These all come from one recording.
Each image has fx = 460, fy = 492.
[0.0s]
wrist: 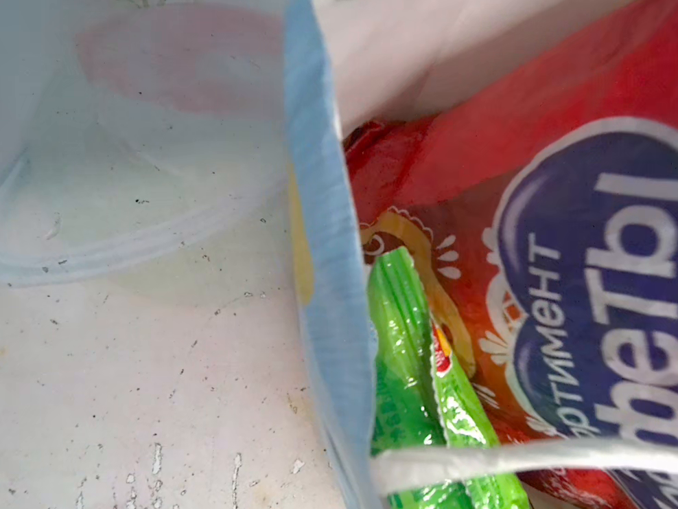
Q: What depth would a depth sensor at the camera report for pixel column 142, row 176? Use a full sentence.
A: Pixel column 142, row 176 is at a depth of 33.2 cm.
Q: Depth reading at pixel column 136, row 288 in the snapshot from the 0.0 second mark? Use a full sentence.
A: Measured from the camera, pixel column 136, row 288 in the snapshot from the 0.0 second mark is 32.2 cm away.
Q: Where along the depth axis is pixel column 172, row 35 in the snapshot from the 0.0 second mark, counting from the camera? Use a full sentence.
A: Pixel column 172, row 35 in the snapshot from the 0.0 second mark has a depth from the camera of 34.8 cm.
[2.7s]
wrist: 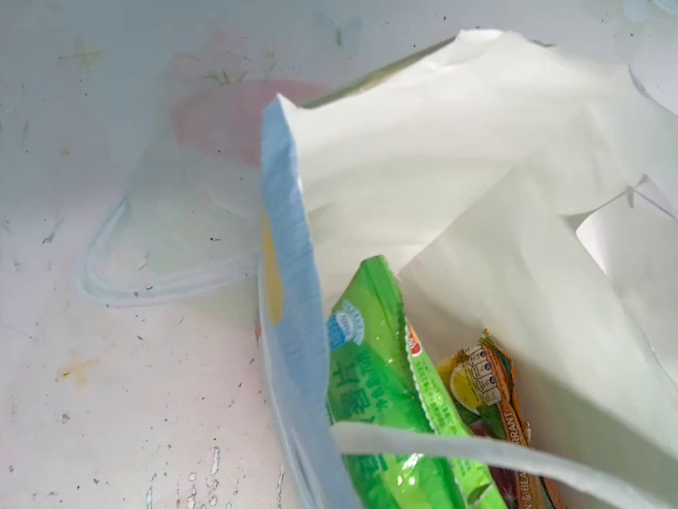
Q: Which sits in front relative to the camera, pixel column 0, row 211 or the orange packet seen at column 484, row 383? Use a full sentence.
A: Weighing pixel column 0, row 211 against the orange packet seen at column 484, row 383 for camera distance, the nearer is the orange packet seen at column 484, row 383.
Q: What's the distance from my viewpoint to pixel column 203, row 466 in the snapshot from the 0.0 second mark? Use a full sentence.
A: Pixel column 203, row 466 in the snapshot from the 0.0 second mark is at a depth of 31.1 cm.
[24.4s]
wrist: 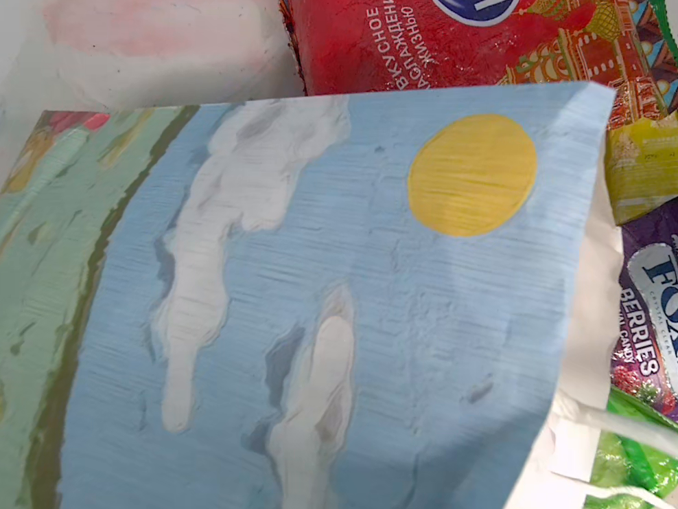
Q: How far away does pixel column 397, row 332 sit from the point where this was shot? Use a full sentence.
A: Seen from the camera, pixel column 397, row 332 lies at a depth of 10.2 cm.
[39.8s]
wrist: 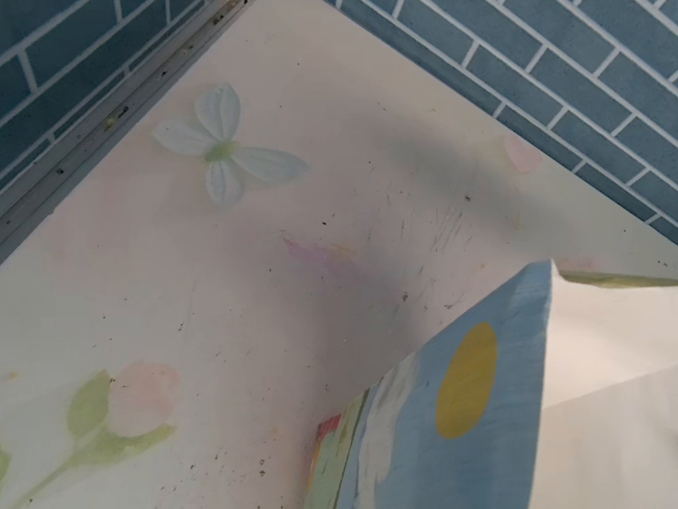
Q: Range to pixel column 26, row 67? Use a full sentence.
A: The picture puts pixel column 26, row 67 at a depth of 40.0 cm.
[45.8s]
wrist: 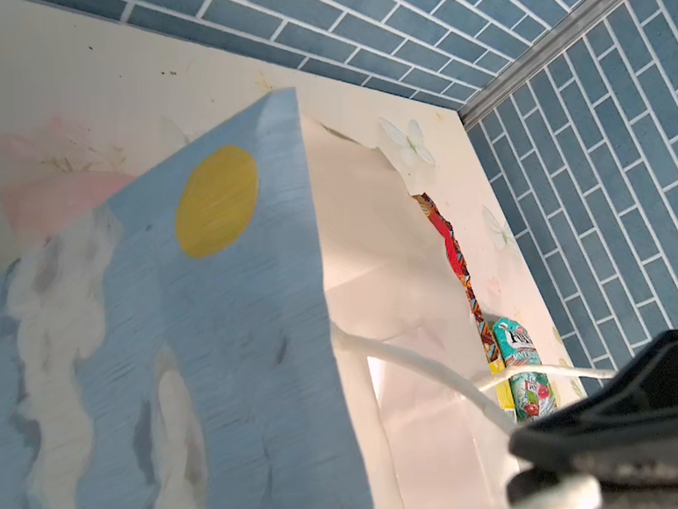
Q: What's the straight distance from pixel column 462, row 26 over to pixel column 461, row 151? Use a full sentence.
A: The actual distance between pixel column 462, row 26 and pixel column 461, row 151 is close to 19.9 cm.
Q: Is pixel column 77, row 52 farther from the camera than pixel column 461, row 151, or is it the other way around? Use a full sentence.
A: Given pixel column 77, row 52 and pixel column 461, row 151, the farther one from the lens is pixel column 461, row 151.
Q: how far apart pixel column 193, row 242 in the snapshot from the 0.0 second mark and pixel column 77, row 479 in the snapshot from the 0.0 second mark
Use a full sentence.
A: The Euclidean distance from pixel column 193, row 242 in the snapshot from the 0.0 second mark to pixel column 77, row 479 in the snapshot from the 0.0 second mark measures 14.3 cm.
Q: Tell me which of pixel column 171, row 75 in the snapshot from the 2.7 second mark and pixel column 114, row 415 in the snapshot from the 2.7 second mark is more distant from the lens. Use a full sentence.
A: Comparing pixel column 171, row 75 in the snapshot from the 2.7 second mark with pixel column 114, row 415 in the snapshot from the 2.7 second mark, the object at greater depth is pixel column 171, row 75 in the snapshot from the 2.7 second mark.
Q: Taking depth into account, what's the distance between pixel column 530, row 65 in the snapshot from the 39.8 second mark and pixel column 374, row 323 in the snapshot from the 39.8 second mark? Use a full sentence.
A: Taking depth into account, pixel column 530, row 65 in the snapshot from the 39.8 second mark and pixel column 374, row 323 in the snapshot from the 39.8 second mark are 30.8 cm apart.
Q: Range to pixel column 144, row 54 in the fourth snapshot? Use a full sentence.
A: The camera is separated from pixel column 144, row 54 in the fourth snapshot by 49.1 cm.
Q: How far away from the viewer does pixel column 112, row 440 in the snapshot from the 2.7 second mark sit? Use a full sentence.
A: The camera's distance to pixel column 112, row 440 in the snapshot from the 2.7 second mark comes out to 34.4 cm.
